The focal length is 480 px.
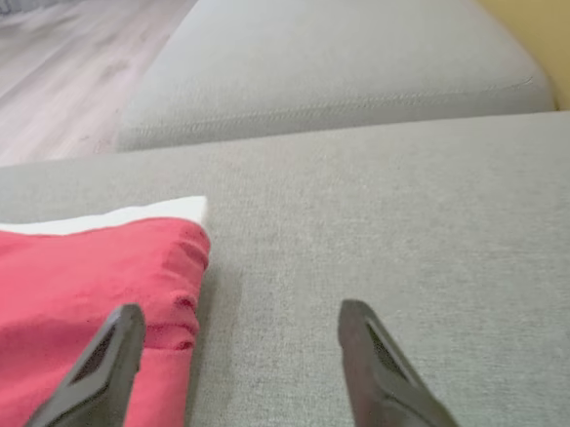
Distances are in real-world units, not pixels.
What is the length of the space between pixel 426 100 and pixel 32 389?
527mm

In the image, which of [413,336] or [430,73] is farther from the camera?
[430,73]

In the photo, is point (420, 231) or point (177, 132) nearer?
point (420, 231)

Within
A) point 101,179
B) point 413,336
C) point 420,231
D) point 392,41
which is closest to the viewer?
point 413,336

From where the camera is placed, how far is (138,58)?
2.125m

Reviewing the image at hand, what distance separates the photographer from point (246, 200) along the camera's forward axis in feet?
1.145

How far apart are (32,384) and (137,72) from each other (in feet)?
6.386

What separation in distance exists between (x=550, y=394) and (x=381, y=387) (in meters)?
0.160

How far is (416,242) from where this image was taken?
0.292 meters

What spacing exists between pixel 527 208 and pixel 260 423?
0.212 m

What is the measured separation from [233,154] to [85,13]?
10.596ft

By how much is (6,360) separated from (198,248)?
4.17 inches

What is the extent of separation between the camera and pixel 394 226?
1.007 ft

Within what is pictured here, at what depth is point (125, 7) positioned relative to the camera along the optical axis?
3102 mm

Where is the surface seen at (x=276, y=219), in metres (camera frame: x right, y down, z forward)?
(-0.006, 0.005, 0.324)

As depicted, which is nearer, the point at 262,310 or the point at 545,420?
the point at 545,420

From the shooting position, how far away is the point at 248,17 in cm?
85.9

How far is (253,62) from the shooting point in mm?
679

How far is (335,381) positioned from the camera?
220mm

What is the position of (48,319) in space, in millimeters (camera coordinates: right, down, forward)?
(-107, 47, 204)

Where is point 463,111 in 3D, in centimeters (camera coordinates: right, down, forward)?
(20.3, -11.5, 59.8)

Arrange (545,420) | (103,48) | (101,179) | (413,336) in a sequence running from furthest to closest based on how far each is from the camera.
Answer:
(103,48) > (101,179) > (413,336) > (545,420)

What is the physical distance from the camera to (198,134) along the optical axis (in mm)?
618
